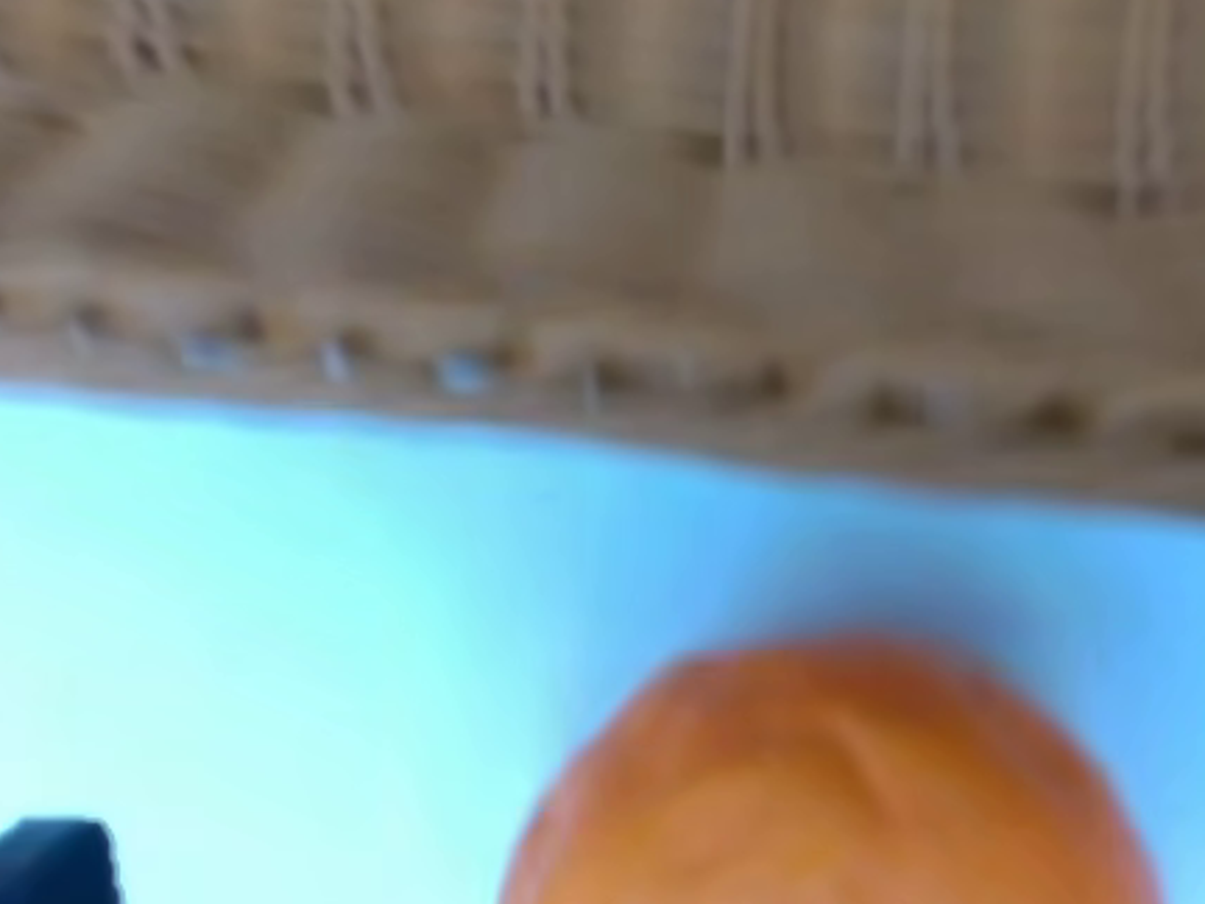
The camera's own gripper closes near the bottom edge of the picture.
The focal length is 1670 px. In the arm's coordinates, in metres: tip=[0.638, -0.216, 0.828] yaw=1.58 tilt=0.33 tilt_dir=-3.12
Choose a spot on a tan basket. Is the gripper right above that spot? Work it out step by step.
Tan basket: at (1125, 140)
Spot straight below the gripper: (781, 722)
Offset right in the image ≈ 0.042 m
Offset up in the image ≈ 0.063 m
Image right, in the arm's axes = (cos(yaw), sin(yaw)) = (cos(1.58), sin(1.58)) = (-0.009, 1.000)
Image up, in the arm's axes = (-sin(yaw), cos(yaw)) = (-1.000, -0.009)
Move = offset right × image right + offset up × image up = 0.042 × (-0.009, 1.000) + 0.063 × (-1.000, -0.009) = (-0.063, 0.041) m
Goal = tip + move = (0.638, -0.216) + (-0.063, 0.041) = (0.575, -0.175) m
Distance to move = √((-0.063)² + 0.041²) = 0.075 m
Lined up (within 0.02 m)? 0.075 ≥ 0.02, so no
